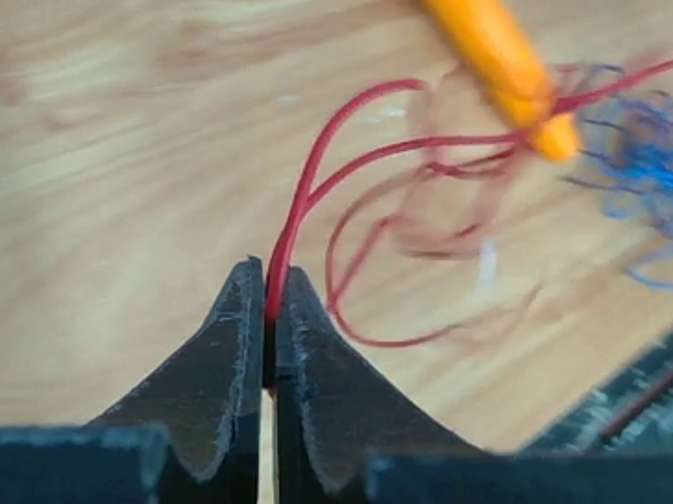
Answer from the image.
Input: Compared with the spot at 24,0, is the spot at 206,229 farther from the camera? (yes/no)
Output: Yes.
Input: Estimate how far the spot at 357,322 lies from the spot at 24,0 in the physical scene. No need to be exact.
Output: 221 mm.
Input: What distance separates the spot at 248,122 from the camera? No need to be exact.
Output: 376 mm.
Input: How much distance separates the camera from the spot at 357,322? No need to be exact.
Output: 416 mm.
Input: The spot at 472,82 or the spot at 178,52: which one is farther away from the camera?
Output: The spot at 472,82.
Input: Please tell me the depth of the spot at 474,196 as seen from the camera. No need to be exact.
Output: 468 mm.
